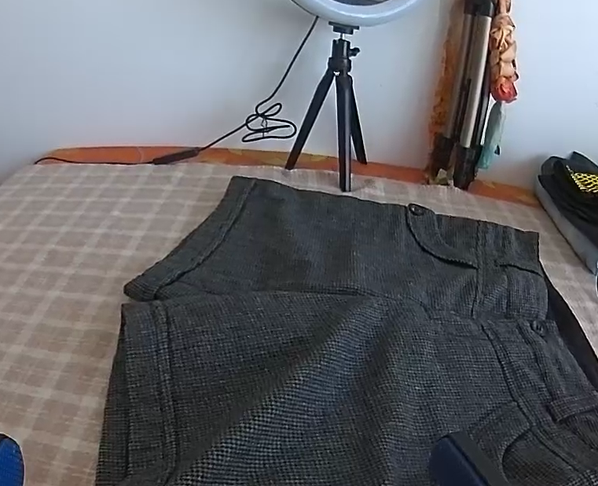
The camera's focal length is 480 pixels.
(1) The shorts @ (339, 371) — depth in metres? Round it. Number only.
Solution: 0.32
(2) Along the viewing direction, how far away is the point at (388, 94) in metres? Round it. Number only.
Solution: 0.71
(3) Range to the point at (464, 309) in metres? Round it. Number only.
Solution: 0.41
